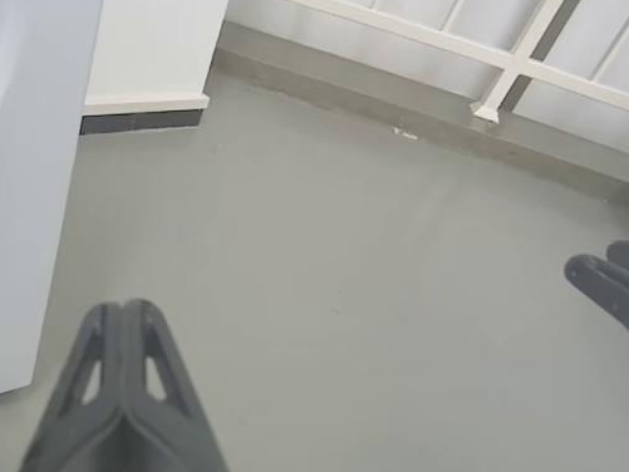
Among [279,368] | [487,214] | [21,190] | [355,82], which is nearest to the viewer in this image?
[21,190]

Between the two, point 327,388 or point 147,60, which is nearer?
point 327,388

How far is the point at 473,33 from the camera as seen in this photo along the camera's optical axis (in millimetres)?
2019

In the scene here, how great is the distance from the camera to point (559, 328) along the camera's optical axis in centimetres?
125.0

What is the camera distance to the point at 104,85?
117.4 cm

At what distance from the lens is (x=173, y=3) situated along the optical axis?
119.6 cm

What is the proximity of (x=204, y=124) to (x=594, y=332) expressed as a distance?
877mm

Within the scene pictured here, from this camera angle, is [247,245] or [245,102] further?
[245,102]

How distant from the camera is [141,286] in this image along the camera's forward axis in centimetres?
89.5

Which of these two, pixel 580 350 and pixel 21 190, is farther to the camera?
pixel 580 350

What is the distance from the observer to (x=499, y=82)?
6.680ft

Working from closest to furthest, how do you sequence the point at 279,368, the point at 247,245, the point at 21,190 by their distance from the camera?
1. the point at 21,190
2. the point at 279,368
3. the point at 247,245

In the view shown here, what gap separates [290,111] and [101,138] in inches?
23.08

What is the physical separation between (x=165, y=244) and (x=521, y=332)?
646 millimetres

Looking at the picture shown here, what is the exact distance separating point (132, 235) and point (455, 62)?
1.389 meters

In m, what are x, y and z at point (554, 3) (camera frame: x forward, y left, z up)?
(1.901, -0.623, 0.624)

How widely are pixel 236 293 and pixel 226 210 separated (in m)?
0.231

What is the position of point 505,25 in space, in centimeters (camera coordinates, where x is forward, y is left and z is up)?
(199.6, -52.5, 60.1)

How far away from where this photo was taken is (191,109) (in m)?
1.382

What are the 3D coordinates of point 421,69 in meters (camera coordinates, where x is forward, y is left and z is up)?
(2.097, -0.312, 0.514)

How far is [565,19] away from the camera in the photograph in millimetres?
1934

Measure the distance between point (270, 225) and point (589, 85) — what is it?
4.027 feet

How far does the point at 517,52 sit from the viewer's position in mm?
1995
